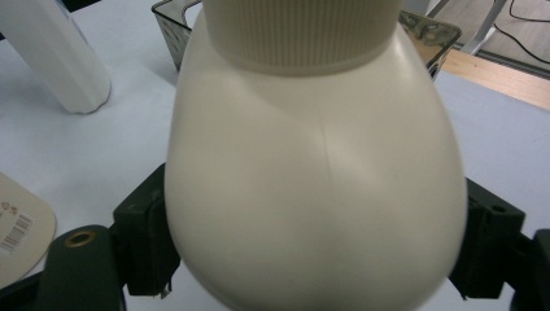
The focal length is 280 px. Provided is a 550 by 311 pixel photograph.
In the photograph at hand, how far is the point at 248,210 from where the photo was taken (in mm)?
55

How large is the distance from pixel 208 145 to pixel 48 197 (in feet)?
0.875

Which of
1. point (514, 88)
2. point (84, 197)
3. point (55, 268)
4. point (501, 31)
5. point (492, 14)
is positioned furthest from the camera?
point (501, 31)

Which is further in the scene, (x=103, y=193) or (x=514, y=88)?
(x=514, y=88)

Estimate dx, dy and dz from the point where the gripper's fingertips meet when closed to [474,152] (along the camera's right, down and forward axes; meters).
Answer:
(0.173, -0.009, 0.142)

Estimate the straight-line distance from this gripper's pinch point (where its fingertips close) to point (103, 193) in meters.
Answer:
0.211

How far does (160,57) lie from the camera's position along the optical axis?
36.8cm

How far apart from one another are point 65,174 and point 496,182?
1.258 feet

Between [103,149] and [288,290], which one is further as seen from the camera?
[103,149]

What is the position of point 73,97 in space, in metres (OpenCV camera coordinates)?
(-0.209, -0.060, 0.291)

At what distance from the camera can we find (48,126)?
0.301 metres

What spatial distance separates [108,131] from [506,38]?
1.882m

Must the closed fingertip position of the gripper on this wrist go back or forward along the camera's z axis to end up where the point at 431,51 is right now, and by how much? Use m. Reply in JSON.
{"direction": "forward", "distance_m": 0.158}

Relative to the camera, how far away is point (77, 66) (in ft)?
0.908

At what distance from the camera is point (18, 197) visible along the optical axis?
199mm

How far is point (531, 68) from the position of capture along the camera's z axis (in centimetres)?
129.8

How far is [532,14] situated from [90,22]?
6.974 feet

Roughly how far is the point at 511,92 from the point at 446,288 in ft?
0.878

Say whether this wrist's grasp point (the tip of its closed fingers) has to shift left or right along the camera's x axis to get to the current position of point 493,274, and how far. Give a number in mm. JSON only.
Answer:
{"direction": "right", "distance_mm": 45}

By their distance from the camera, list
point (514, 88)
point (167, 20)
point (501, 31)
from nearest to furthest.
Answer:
point (167, 20) → point (514, 88) → point (501, 31)

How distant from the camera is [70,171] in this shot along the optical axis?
0.263 metres

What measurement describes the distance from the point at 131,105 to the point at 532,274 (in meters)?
0.342

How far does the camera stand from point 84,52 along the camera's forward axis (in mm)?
287

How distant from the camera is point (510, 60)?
1.339m

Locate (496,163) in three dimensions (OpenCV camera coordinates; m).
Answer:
(0.195, 0.008, 0.246)

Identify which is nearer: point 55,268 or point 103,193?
point 55,268

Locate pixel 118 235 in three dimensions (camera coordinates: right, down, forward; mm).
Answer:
(-37, 19, 66)
